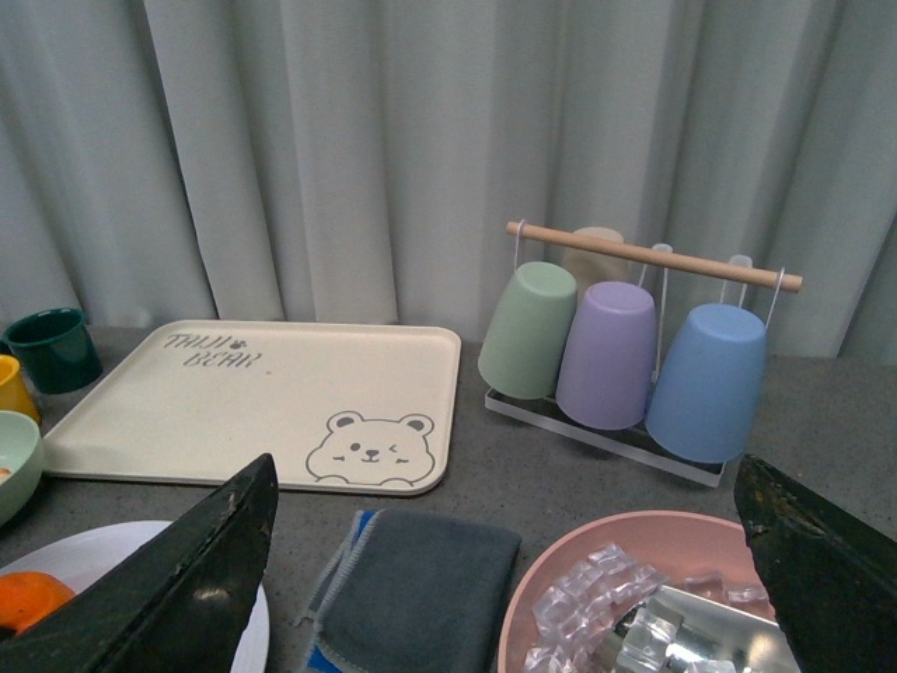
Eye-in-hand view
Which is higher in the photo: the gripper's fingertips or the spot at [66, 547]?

The gripper's fingertips are higher in the photo.

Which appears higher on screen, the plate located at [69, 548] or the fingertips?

The fingertips are higher in the camera image.

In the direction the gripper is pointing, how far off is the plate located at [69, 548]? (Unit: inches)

About 8.0 inches along the axis.

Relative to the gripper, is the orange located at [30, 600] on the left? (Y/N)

Y

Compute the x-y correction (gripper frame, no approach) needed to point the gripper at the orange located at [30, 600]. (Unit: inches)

Move 10.4 inches to the left and 9.2 inches down.

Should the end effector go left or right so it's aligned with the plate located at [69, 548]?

Should be left.

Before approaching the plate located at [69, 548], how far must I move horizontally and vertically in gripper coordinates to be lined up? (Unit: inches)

The sideways and vertical offset from the gripper's axis to the plate located at [69, 548] is 11.5 inches to the left and 10.6 inches down.

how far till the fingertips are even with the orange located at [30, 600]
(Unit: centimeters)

Close to 13.6 centimeters.

